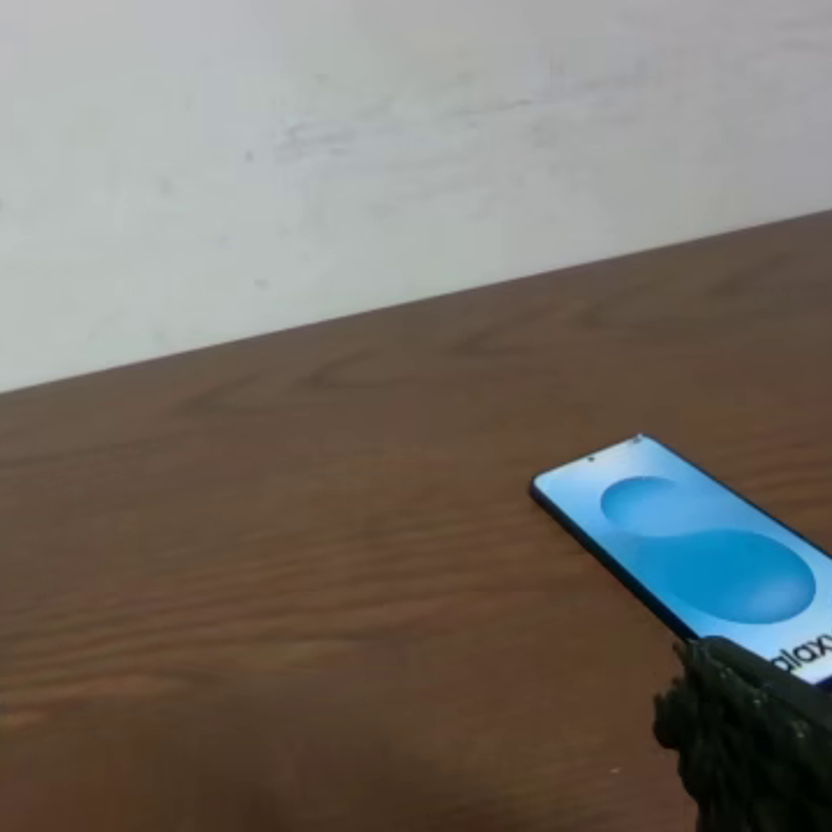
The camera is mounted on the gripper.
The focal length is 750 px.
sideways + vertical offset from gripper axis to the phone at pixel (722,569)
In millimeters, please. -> To center the phone at pixel (722,569) on the tool axis, the gripper moves 170 millimeters to the right and 122 millimeters down.
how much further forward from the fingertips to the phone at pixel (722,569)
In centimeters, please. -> Roughly 18.1 centimeters ahead of the tips.
